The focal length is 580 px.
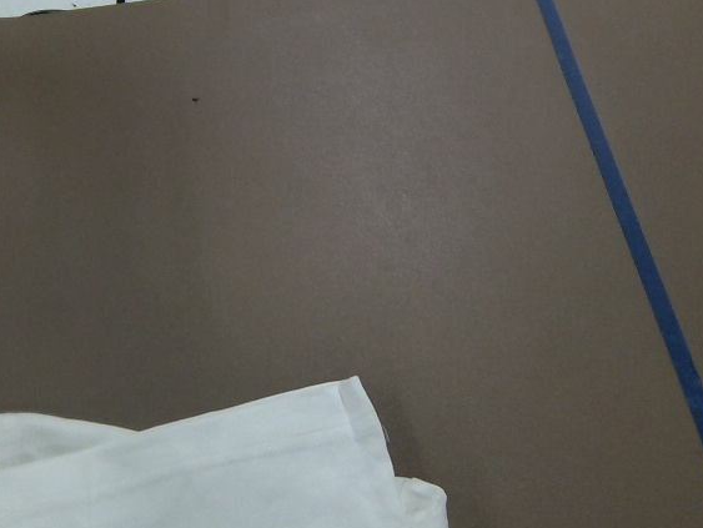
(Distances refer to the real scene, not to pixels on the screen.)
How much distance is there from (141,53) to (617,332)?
300mm

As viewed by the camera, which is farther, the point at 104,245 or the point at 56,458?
the point at 104,245

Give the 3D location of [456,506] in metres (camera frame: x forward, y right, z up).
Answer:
(0.249, 0.045, -0.103)

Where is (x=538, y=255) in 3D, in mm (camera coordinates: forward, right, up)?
(292, 94, 4)

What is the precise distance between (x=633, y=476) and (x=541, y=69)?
0.220 m

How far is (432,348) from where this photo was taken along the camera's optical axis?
27.3 cm

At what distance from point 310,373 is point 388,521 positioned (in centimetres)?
7.1

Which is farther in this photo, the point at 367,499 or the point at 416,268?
the point at 416,268

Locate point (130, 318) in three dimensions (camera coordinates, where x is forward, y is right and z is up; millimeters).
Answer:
(275, -106, -26)

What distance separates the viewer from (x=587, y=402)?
0.873 feet

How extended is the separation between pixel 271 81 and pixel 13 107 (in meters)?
0.146

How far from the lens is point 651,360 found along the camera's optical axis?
0.899ft

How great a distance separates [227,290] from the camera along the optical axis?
0.281 metres

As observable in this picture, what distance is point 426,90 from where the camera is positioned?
1.076ft

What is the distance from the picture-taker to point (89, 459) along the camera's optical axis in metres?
0.250

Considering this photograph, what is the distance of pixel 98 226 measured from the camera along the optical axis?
0.292 meters

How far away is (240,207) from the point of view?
29.8 centimetres

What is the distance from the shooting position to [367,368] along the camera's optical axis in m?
0.269

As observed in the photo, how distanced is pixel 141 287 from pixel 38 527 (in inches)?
4.37

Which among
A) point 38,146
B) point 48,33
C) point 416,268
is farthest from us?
point 48,33

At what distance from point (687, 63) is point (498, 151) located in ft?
0.429

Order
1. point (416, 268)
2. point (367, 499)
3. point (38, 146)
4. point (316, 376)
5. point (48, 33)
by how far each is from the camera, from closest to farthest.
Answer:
point (367, 499) → point (316, 376) → point (416, 268) → point (38, 146) → point (48, 33)
